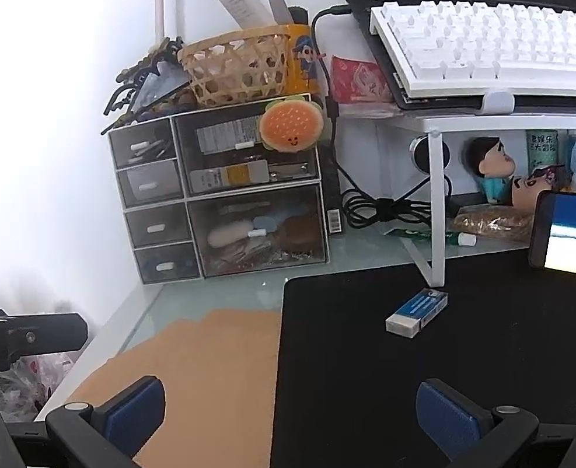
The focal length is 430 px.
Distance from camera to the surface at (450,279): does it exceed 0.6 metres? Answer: nope
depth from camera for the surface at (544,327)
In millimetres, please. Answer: 280 millimetres
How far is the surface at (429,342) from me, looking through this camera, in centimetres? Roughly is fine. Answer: 29 centimetres
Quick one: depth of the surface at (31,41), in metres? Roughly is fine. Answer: 0.55 metres
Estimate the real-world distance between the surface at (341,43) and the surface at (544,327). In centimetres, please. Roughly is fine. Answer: 38 centimetres
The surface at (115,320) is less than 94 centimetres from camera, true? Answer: yep
